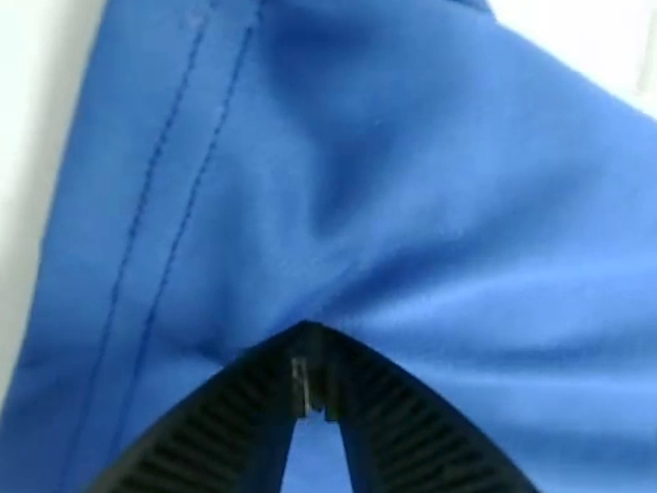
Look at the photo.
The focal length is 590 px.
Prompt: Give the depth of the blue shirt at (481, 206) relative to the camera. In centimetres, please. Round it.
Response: 11

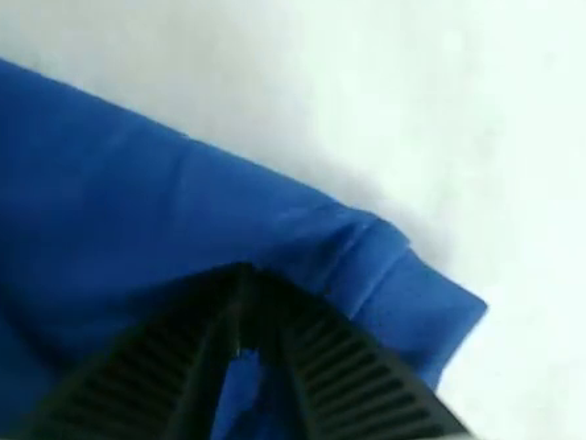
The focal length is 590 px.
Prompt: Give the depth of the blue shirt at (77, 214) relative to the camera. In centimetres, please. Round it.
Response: 12

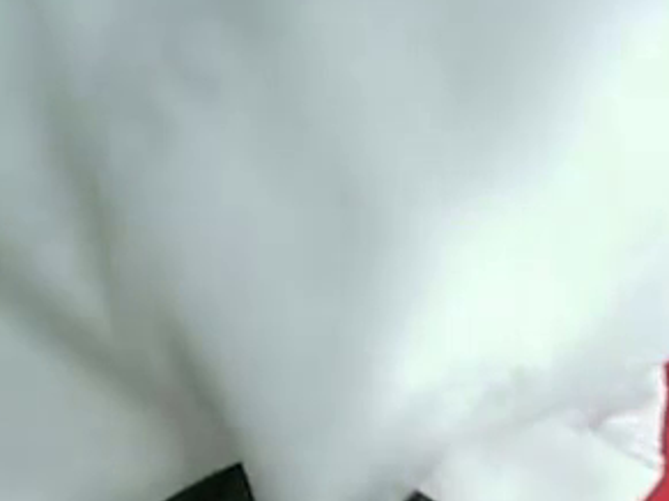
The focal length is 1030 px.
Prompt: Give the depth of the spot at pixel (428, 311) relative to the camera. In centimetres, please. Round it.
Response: 13

